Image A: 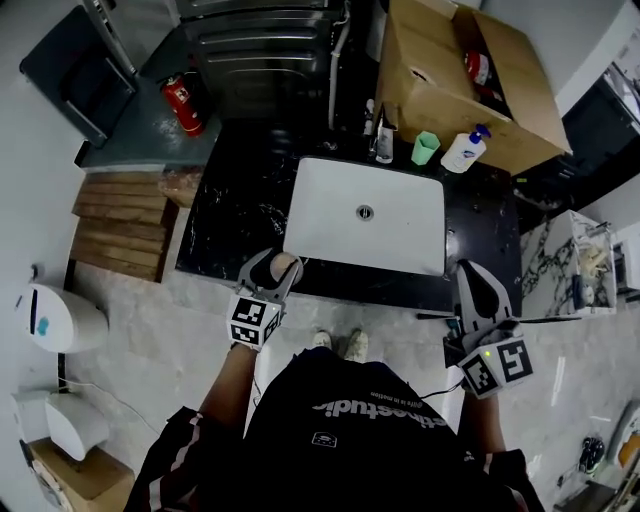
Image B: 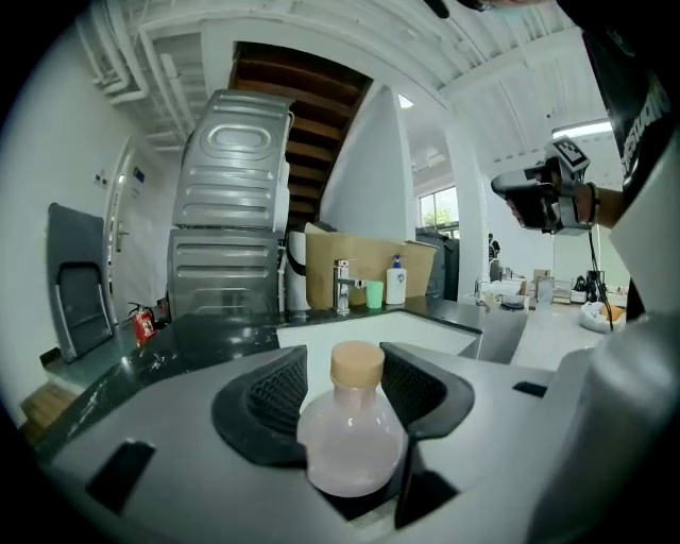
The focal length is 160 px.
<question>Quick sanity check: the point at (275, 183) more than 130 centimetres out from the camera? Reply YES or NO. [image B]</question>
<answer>NO</answer>
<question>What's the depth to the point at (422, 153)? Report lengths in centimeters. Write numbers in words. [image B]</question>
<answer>two hundred forty-six centimetres</answer>
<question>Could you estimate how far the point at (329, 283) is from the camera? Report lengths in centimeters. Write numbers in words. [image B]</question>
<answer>sixty-seven centimetres</answer>
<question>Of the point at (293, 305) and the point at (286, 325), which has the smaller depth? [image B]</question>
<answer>the point at (286, 325)</answer>
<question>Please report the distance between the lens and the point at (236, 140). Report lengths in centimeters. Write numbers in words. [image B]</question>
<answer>fifty-six centimetres</answer>
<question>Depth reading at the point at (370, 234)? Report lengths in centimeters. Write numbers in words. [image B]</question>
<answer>one hundred thirty-eight centimetres</answer>
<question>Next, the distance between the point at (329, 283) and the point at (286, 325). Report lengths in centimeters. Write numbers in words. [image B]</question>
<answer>thirty centimetres</answer>
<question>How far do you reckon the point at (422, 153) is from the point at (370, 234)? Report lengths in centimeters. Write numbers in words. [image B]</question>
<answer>two hundred fifty-two centimetres</answer>
